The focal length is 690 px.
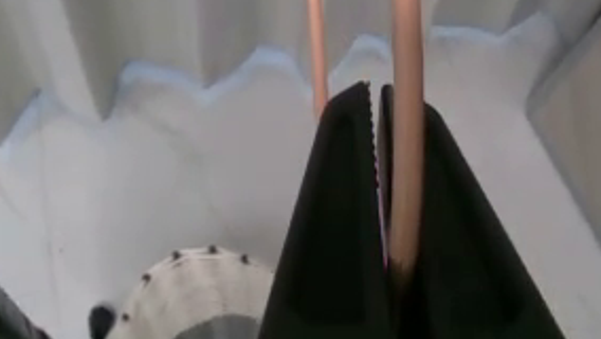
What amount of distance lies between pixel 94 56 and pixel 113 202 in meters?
0.254

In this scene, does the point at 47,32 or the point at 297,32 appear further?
the point at 297,32

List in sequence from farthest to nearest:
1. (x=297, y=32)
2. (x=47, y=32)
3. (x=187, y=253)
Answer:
1. (x=297, y=32)
2. (x=47, y=32)
3. (x=187, y=253)

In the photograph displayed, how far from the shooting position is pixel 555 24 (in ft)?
4.714

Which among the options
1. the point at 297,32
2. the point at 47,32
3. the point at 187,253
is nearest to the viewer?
the point at 187,253

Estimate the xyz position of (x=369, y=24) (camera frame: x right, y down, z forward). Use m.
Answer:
(0.131, -0.277, 1.288)

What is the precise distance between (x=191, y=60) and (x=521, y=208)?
0.666 meters

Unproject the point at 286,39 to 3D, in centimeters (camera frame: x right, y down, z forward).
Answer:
(-2.5, -24.3, 126.0)

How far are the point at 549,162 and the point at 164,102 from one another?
75.2 centimetres

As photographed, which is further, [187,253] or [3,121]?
[3,121]

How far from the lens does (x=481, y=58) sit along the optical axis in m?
1.420

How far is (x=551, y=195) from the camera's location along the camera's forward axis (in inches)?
50.66

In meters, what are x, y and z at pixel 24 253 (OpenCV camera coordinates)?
(-0.452, 0.135, 1.139)

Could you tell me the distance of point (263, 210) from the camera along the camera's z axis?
121.5cm

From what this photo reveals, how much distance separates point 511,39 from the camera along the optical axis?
1439mm

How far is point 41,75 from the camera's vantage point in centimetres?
118.1

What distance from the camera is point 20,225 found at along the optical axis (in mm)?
1158

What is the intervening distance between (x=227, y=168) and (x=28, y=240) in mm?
353

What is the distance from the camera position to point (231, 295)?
0.768 metres

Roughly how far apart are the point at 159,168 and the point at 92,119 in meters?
0.158

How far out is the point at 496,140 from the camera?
133.5 cm

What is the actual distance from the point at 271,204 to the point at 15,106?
0.479m
